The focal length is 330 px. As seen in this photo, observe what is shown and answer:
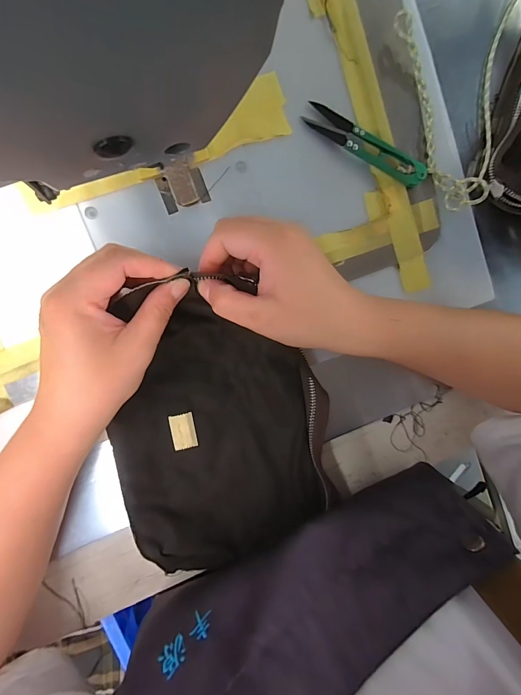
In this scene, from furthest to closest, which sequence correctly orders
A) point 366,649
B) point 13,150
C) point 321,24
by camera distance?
point 321,24 → point 366,649 → point 13,150

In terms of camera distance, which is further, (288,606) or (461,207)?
(461,207)

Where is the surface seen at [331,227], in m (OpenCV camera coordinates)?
(0.057, -0.097, 0.266)

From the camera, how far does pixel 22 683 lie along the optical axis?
0.214 meters

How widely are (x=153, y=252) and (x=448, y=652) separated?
30.8cm

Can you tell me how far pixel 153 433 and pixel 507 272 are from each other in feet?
1.195

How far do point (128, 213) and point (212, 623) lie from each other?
285mm

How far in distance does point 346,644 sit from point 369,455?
0.145 metres

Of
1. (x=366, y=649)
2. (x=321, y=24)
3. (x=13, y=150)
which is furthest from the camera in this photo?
(x=321, y=24)

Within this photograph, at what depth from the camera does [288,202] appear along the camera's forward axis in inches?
10.25

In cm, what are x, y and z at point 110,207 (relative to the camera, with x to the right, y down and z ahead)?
(-11.1, -10.3, 24.2)

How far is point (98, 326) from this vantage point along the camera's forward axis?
184 millimetres

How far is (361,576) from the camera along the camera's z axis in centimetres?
21.0

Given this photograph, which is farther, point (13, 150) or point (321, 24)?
point (321, 24)

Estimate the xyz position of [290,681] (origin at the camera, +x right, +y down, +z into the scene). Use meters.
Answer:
(0.016, 0.180, 0.177)

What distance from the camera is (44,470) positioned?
19.0cm

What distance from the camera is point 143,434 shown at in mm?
255

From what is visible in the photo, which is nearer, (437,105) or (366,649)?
(366,649)

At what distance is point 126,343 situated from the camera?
196mm

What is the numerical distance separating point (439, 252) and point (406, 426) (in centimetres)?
15.9

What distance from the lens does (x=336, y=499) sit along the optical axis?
268 mm

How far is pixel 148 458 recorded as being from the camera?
0.258 metres

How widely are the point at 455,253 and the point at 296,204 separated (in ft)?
0.484
